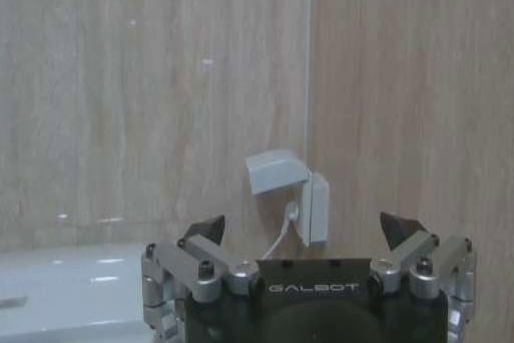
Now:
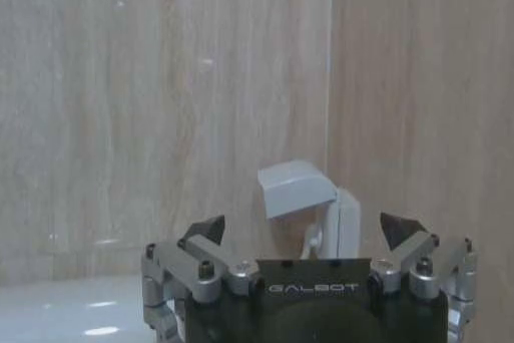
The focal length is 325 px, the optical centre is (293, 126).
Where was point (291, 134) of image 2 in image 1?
[275, 128]
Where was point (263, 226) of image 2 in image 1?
[251, 205]
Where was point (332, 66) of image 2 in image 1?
[310, 70]
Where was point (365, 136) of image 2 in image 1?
[336, 129]
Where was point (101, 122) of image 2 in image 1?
[116, 118]
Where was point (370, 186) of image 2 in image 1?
[339, 170]
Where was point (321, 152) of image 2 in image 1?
[300, 143]
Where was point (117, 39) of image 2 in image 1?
[129, 49]
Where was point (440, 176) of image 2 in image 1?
[385, 156]
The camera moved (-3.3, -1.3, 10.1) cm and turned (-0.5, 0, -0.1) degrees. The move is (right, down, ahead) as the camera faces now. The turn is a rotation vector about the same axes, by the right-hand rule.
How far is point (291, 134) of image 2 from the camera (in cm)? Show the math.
In image 1: (275, 128)
Lens distortion: small
Corrected for the turn = (275, 128) rotated by (0.5, 0, 0.1) degrees = (275, 125)
Parallax in x = 275 − 291 = -16 px
Pixels from centre = 275 − 293 = -18 px
Depth = (focal length × move right − pixels from centre × move ahead) ÷ parallax = (325 × (-3.3) − (-18) × 10.1) ÷ (-16) = (-1072.5 − (-181.8)) ÷ (-16) = -890.7 ÷ (-16) = 55.7 cm
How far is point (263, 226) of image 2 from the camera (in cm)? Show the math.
In image 1: (251, 205)
Lens distortion: small, but non-square pixels can throw off triangulation
Depth ≈ 52.9 cm
